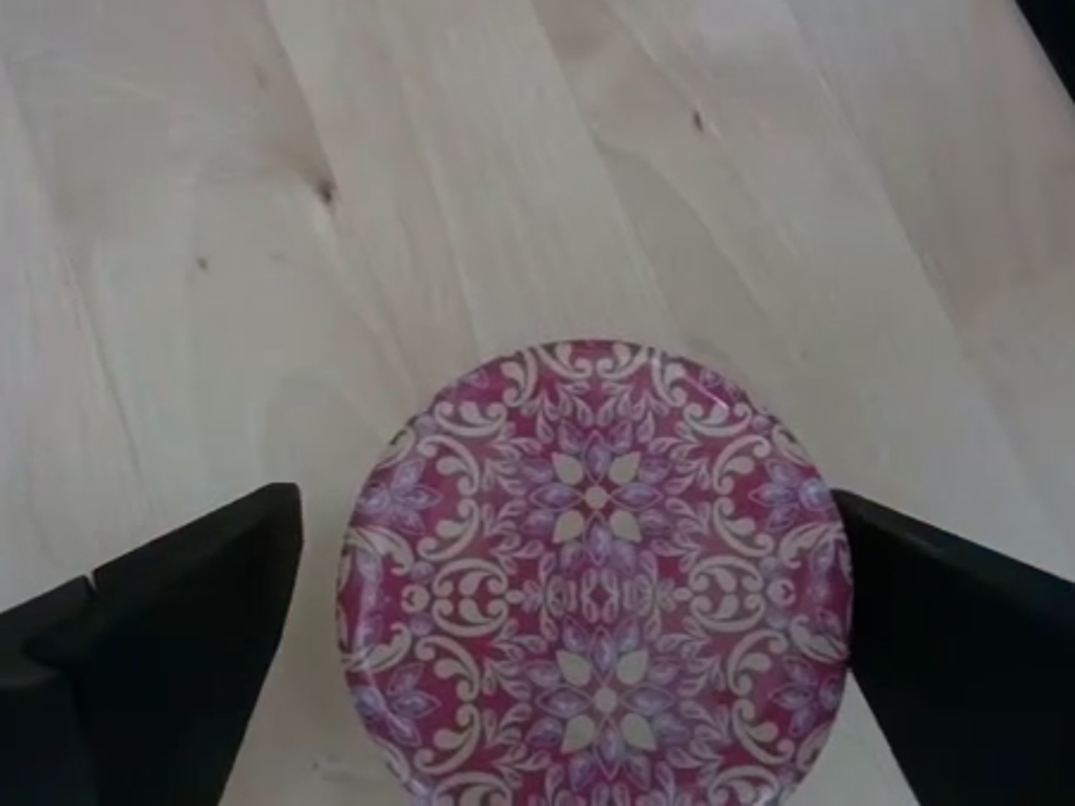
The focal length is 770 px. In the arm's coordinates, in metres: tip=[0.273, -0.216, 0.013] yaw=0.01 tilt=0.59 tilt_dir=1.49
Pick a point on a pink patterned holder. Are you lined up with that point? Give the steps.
Pink patterned holder: at (593, 571)
Going straight down, the gripper lands at: (551, 520)
Error right in the image ≈ 0.002 m
Error up in the image ≈ -0.007 m
Image right, in the arm's axes = (cos(yaw), sin(yaw)) = (cos(0.01), sin(0.01)) = (1.000, 0.010)
Image up, in the arm's axes = (-sin(yaw), cos(yaw)) = (-0.010, 1.000)
Move = error right × image right + error up × image up = 0.002 × (1.000, 0.010) + (-0.007) × (-0.010, 1.000) = (0.002, -0.007) m
New position = tip + move = (0.273, -0.216) + (0.002, -0.007) = (0.275, -0.223) m
Distance to move = √(0.002² + (-0.007)²) = 0.007 m
Lined up (within 0.02 m)? 0.007 < 0.02, so yes
